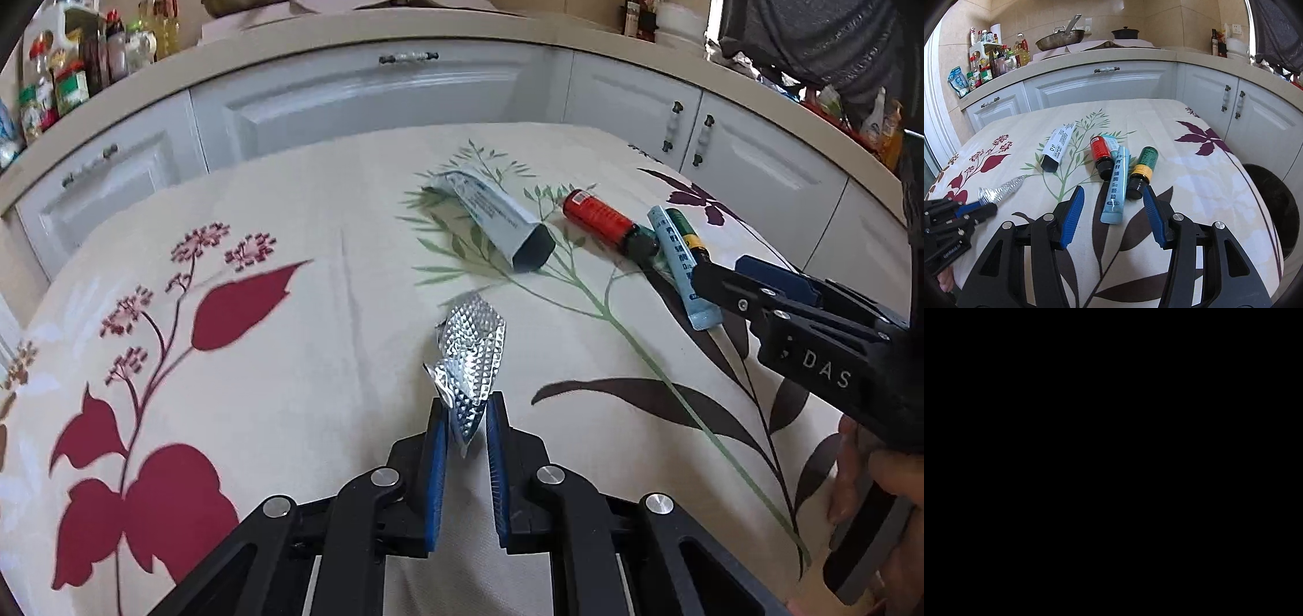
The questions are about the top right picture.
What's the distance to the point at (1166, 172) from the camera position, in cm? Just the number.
17.7
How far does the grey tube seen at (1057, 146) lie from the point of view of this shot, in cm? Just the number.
19.4
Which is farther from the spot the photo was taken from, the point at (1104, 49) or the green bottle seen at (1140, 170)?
point at (1104, 49)
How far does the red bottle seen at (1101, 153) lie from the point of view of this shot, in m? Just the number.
0.185
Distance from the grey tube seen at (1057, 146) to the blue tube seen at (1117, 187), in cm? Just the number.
10.6
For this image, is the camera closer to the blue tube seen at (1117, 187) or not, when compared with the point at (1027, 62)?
yes
